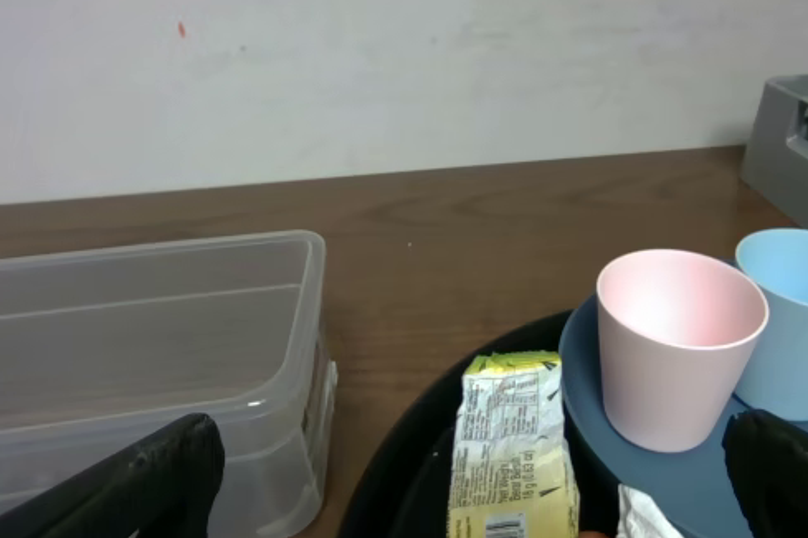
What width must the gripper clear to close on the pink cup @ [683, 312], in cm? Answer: 6.6 centimetres
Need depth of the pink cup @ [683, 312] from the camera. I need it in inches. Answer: 11.2 inches
